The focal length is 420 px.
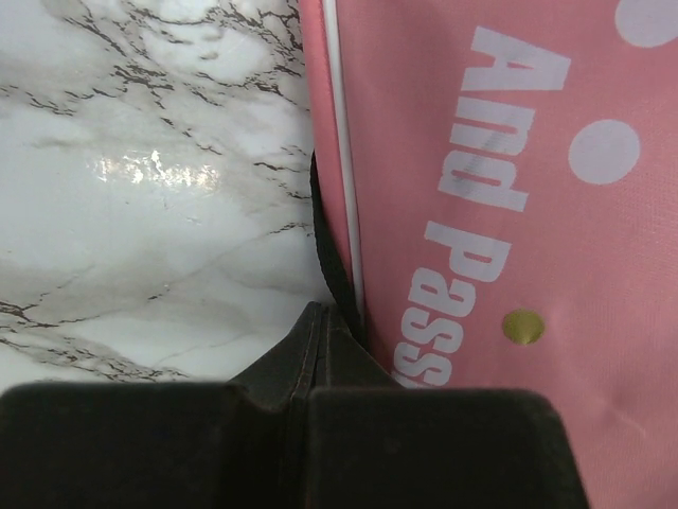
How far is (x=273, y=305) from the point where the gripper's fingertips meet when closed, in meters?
0.02

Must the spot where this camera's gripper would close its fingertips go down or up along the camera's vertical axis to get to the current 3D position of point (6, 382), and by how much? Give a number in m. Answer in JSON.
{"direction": "down", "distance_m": 0.026}

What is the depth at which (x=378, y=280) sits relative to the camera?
0.403 ft

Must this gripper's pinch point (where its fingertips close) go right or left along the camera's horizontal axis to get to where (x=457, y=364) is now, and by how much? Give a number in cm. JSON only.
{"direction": "right", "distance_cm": 4.1}

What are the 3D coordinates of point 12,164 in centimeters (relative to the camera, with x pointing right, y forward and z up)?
(-9.5, 11.8, 2.7)

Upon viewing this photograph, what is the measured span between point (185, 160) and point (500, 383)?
115mm

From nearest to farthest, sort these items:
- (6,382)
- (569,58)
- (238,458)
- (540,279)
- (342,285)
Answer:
(238,458)
(569,58)
(540,279)
(342,285)
(6,382)

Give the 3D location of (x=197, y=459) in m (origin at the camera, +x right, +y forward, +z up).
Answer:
(-0.011, 0.031, -0.015)

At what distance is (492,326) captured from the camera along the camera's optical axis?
115 millimetres

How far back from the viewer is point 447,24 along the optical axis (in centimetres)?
9.0

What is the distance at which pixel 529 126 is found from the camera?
0.09m

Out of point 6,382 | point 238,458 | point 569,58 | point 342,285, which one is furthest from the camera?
point 6,382

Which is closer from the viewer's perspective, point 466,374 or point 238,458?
point 238,458

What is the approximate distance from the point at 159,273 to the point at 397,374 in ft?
0.28

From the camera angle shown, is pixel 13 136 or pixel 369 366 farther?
pixel 13 136

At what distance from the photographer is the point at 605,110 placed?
8.8 centimetres

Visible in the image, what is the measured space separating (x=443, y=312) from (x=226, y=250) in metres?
0.07

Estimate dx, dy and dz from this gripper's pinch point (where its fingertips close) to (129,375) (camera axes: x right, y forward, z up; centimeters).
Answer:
(-7.4, 0.7, -2.5)

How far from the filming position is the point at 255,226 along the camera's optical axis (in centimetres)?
13.5

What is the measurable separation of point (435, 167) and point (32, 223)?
12.2cm

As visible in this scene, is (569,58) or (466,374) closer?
(569,58)

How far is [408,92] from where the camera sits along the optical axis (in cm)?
9.8

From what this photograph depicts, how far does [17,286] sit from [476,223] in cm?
14.5

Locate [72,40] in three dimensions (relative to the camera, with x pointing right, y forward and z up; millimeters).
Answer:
(-70, 107, 57)

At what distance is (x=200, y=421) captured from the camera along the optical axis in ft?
0.11

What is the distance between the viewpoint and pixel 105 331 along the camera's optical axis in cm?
14.6

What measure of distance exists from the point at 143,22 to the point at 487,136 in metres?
0.09
